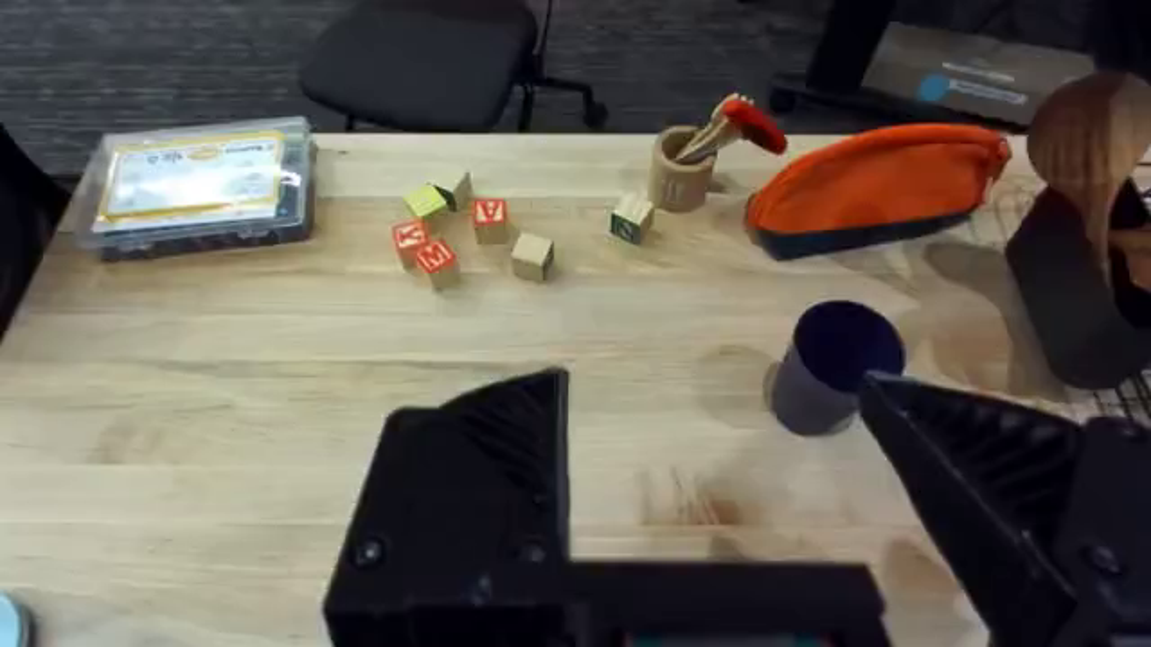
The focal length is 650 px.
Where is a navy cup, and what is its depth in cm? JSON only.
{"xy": [833, 367], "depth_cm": 51.4}
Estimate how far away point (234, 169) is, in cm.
62.1
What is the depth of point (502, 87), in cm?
135.7
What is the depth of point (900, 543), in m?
0.487
